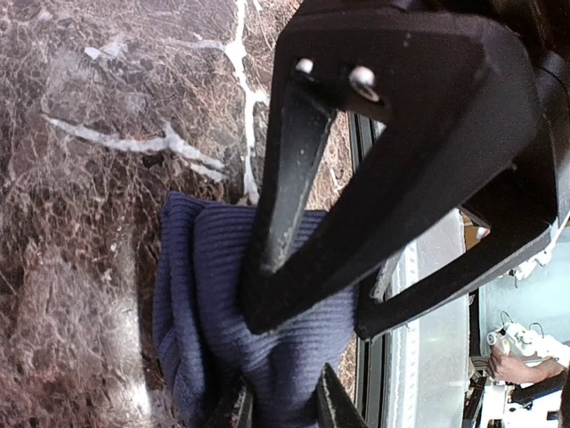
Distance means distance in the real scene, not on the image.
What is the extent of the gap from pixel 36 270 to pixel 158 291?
0.123ft

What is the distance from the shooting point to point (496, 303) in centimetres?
69.3

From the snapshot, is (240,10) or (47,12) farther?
(240,10)

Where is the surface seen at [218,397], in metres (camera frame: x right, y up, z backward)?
(-0.018, -0.055, -0.081)

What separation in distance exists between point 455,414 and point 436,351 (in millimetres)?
241

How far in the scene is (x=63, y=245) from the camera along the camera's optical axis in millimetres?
71

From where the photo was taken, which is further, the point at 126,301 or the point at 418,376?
the point at 418,376

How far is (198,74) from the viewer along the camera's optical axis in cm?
11.9

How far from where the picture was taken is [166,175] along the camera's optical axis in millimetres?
101

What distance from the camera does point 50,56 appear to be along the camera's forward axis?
0.07 meters

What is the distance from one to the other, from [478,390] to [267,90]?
0.89m

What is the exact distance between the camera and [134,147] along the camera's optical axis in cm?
9.3

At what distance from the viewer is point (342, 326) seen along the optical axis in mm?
90

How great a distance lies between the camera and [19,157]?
6.4 cm

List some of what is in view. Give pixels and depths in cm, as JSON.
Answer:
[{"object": "navy underwear", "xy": [191, 286], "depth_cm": 8.5}]

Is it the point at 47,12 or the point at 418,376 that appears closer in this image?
the point at 47,12

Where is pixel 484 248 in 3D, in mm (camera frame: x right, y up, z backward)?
(63, -10, -79)

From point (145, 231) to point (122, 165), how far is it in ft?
0.07
